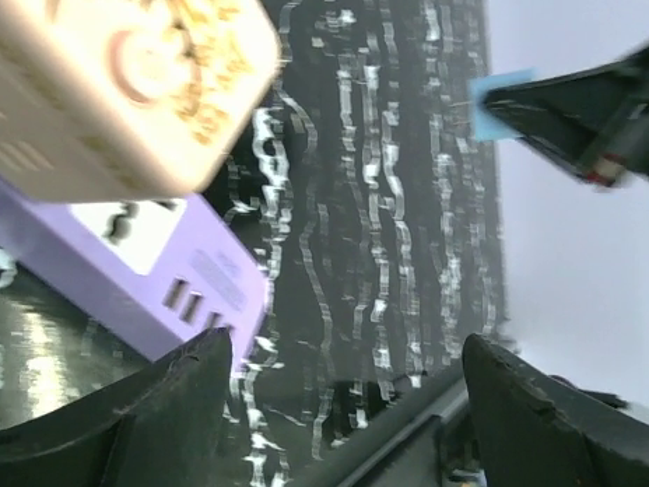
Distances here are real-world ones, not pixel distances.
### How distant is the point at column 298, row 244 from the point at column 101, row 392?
23 centimetres

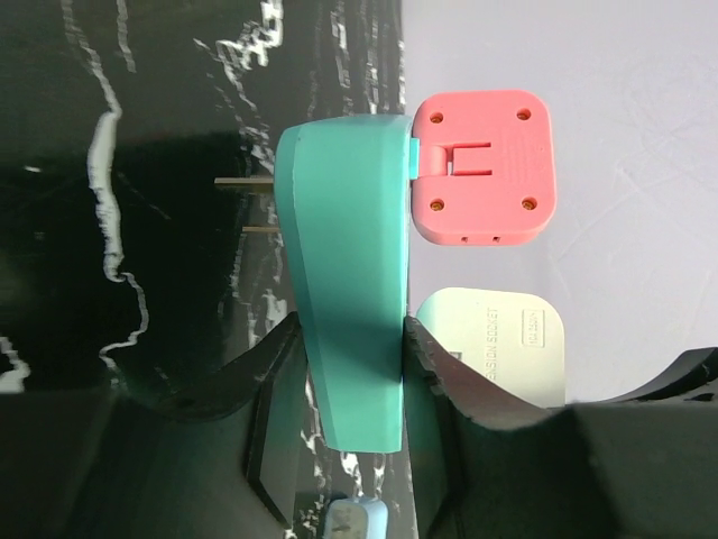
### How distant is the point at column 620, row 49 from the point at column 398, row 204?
44 centimetres

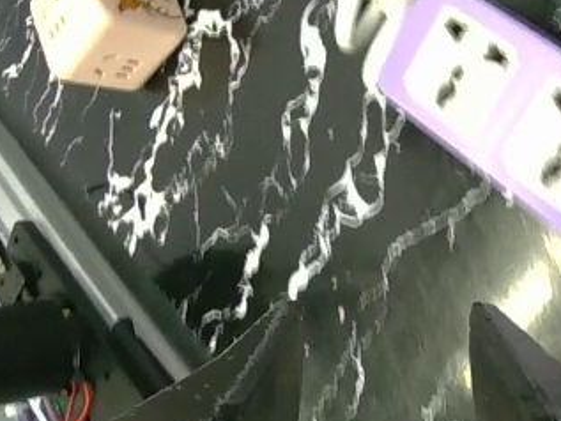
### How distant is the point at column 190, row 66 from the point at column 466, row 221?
20 centimetres

